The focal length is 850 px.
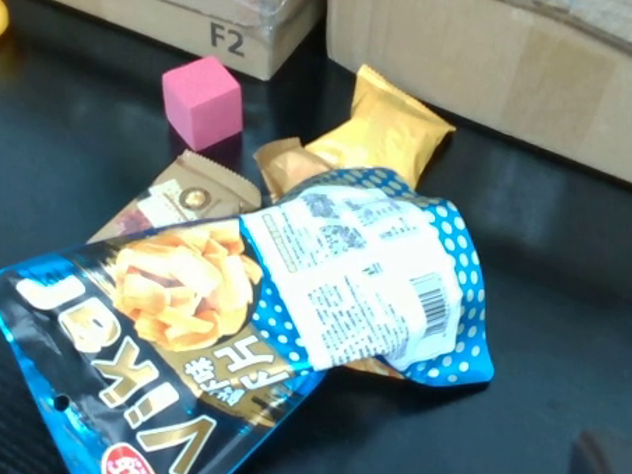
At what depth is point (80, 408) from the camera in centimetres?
39.5

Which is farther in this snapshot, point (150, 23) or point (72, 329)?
point (150, 23)

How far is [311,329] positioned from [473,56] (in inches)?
8.77

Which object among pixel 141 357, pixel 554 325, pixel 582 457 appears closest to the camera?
pixel 582 457

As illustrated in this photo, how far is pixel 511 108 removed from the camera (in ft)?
1.771

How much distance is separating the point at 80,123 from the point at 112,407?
224 millimetres

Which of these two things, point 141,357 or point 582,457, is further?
point 141,357

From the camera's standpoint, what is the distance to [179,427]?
0.384 meters

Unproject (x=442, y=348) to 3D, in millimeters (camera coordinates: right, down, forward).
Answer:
(65, 57, 435)

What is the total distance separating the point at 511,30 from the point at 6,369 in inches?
13.22

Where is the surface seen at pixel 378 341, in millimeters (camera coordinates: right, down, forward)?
(29, 49, 399)

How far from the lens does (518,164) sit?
546mm

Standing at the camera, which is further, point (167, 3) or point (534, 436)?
point (167, 3)

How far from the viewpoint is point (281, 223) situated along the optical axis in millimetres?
424

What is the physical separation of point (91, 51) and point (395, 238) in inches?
11.29

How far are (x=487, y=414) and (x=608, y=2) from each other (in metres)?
0.220

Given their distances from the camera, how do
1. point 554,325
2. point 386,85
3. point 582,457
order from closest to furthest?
point 582,457 < point 554,325 < point 386,85

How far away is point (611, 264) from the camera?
19.66 inches

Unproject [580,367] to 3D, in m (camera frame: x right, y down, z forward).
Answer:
(0.140, 0.069, 0.455)

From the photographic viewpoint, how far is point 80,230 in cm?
49.4

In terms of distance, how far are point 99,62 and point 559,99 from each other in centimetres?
30.5

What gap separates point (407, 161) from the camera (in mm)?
514

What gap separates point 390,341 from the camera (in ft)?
1.315
